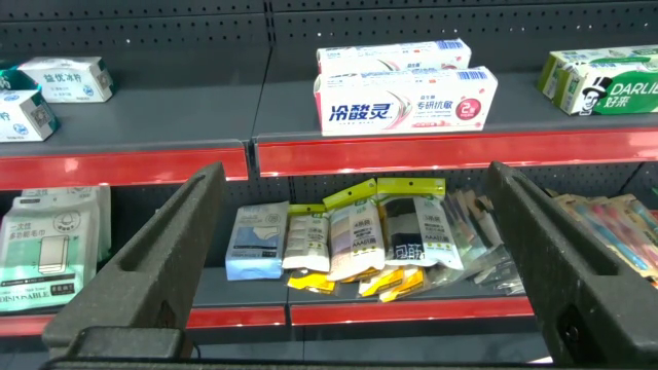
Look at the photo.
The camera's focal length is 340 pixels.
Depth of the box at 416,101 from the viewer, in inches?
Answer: 13.7 in, roughly.
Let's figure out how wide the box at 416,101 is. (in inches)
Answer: 2.5 in
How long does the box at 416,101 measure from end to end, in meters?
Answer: Looks like 0.182 m.
